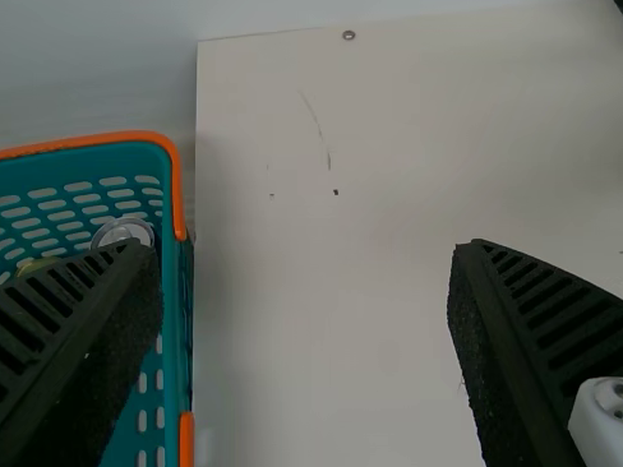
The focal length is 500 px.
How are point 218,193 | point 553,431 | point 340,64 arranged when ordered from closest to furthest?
point 553,431 < point 218,193 < point 340,64

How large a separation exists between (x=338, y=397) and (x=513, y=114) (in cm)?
31.4

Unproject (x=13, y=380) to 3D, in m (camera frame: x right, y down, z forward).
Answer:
(-0.044, 0.022, 0.077)

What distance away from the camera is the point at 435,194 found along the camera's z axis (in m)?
0.439

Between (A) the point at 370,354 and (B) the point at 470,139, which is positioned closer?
(A) the point at 370,354

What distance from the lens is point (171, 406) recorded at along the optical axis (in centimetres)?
31.4

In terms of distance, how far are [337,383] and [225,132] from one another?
0.262 meters

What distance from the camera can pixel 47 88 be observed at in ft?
1.936

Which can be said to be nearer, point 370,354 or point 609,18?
point 370,354

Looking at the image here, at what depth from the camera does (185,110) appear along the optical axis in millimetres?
639

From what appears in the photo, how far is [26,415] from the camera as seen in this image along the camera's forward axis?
73mm

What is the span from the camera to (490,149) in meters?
0.456

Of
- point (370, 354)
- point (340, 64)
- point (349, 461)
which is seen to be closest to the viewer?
point (349, 461)

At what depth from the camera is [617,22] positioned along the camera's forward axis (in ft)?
1.708

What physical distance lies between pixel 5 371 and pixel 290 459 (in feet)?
1.002

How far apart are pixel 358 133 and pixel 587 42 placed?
27.8 cm

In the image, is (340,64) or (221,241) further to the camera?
(340,64)

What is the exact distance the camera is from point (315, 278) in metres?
0.411

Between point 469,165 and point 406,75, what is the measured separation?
124 mm

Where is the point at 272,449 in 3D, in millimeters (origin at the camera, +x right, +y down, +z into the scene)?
(-27, 150, 355)

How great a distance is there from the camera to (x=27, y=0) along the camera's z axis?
0.491 meters

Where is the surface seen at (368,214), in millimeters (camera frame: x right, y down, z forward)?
(50, -16, 435)

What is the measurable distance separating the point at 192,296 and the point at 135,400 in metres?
0.175
